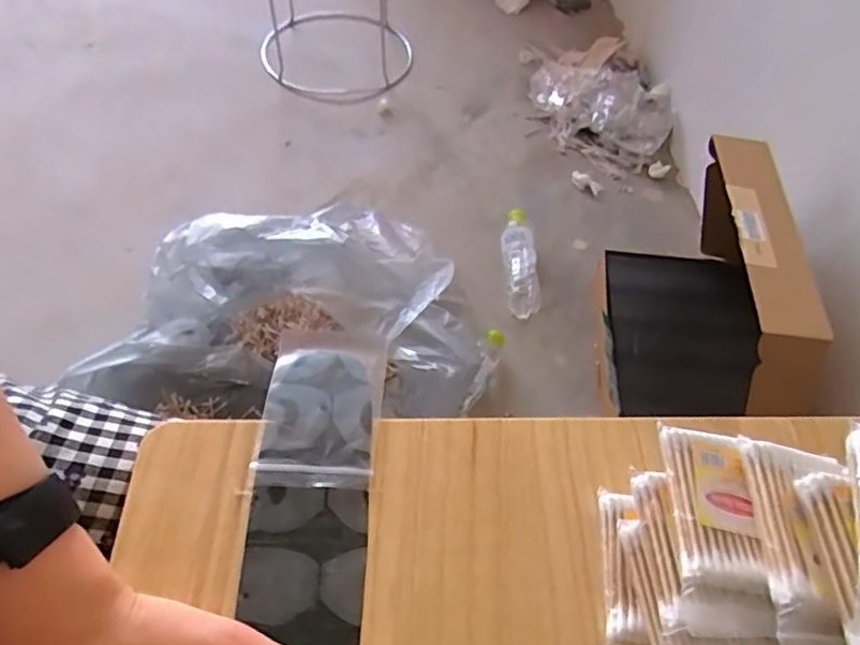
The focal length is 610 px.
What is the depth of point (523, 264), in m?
1.089
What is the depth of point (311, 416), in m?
0.353
